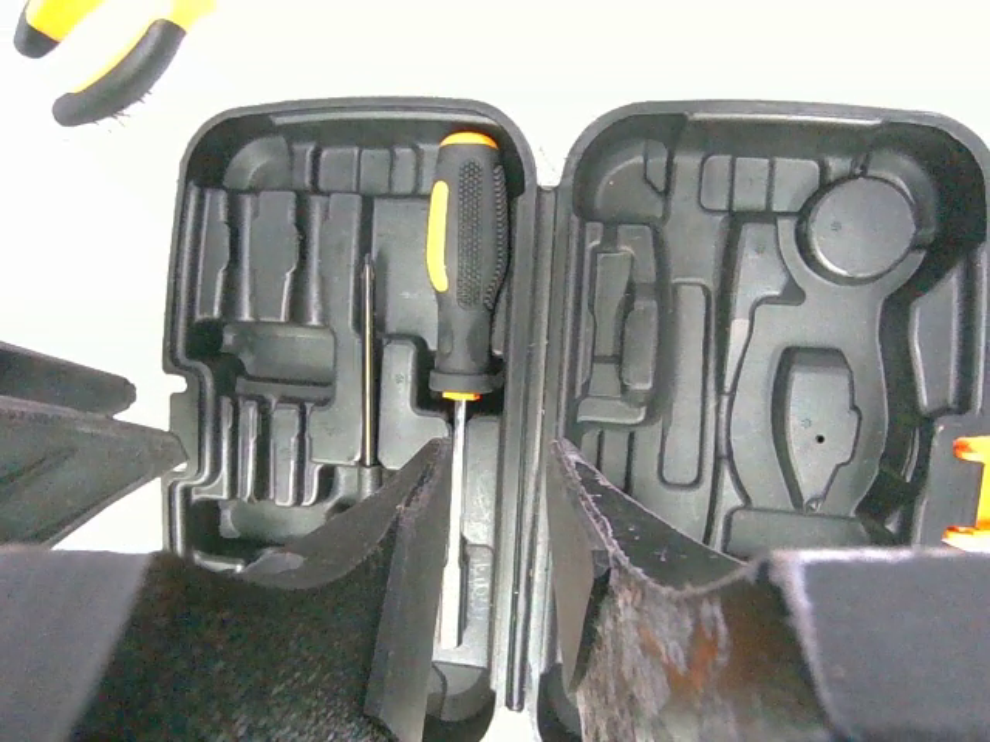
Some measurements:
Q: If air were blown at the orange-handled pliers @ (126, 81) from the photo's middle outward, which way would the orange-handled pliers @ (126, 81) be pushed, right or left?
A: left
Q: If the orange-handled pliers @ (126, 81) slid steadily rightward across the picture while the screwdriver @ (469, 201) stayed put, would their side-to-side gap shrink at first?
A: yes
